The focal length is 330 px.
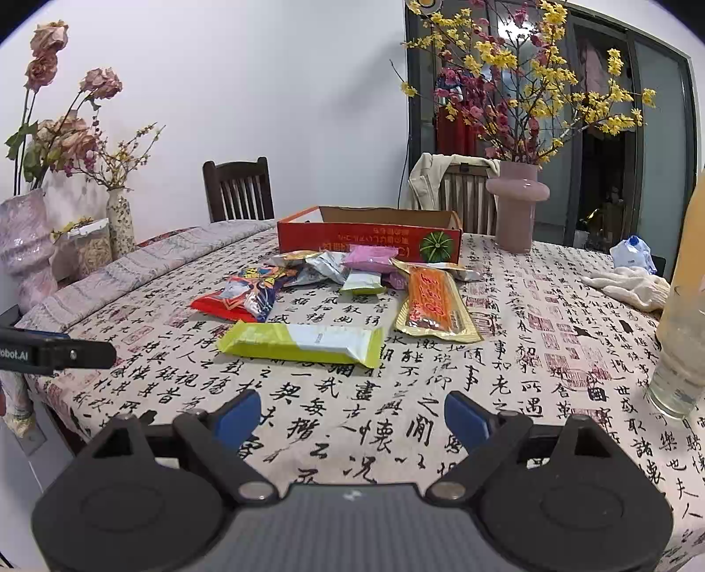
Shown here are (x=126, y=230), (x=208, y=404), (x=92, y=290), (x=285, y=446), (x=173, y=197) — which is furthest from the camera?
(x=173, y=197)

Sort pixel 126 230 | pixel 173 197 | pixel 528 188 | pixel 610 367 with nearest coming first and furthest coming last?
pixel 610 367 → pixel 528 188 → pixel 126 230 → pixel 173 197

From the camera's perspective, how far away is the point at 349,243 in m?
0.555

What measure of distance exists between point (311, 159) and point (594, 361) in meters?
1.973

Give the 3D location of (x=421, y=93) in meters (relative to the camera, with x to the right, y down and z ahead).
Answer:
(0.441, -1.461, 1.735)

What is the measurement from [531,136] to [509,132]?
0.052m

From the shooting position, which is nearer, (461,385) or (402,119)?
(461,385)

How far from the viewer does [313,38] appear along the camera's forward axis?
152.3cm

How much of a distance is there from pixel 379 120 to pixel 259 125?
2.900 ft

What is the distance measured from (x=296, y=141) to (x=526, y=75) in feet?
4.795

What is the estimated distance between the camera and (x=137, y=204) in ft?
2.577

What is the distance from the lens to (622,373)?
0.255 m

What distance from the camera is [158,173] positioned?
33.08 inches

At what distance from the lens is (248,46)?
3.423 feet

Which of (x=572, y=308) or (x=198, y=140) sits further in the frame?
(x=198, y=140)

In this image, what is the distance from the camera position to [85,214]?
0.615 m

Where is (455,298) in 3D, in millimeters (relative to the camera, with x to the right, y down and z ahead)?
(127, -24, 395)

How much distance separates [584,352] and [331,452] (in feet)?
0.943

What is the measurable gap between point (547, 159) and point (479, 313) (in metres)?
0.476

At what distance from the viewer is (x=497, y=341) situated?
0.321 m

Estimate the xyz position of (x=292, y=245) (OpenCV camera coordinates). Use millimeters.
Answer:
(-113, -133, 582)

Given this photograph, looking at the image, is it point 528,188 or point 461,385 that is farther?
point 528,188

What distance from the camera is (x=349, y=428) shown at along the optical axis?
0.225 m
